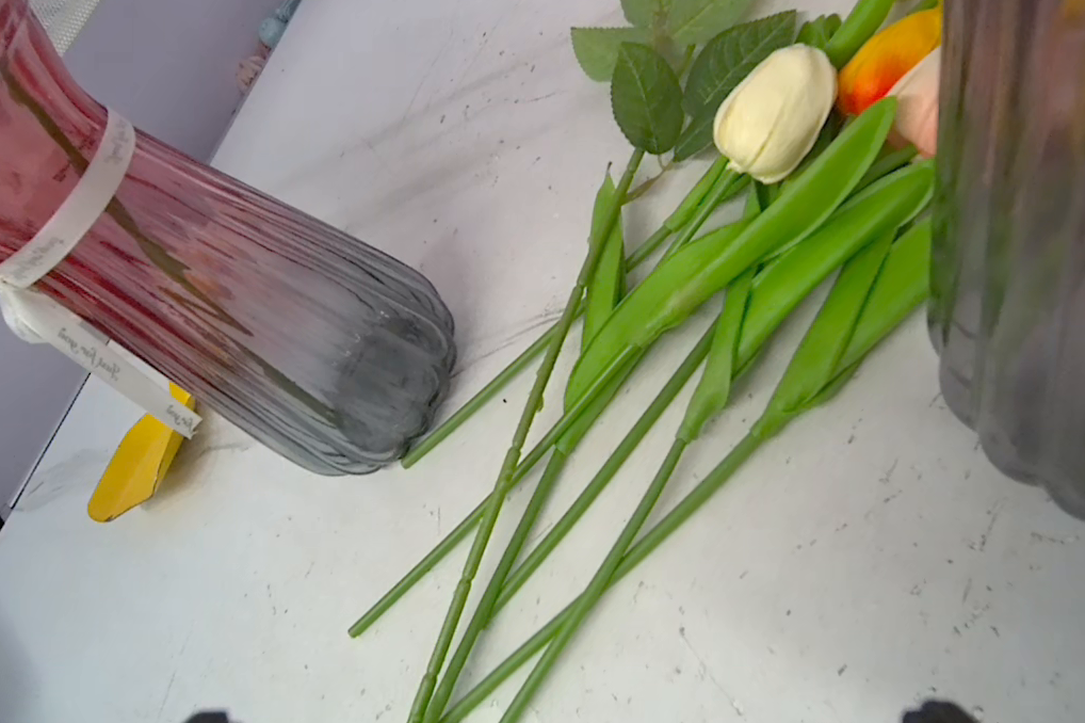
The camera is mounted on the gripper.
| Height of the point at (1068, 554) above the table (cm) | 0.0 |
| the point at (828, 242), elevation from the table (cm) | 2.3 |
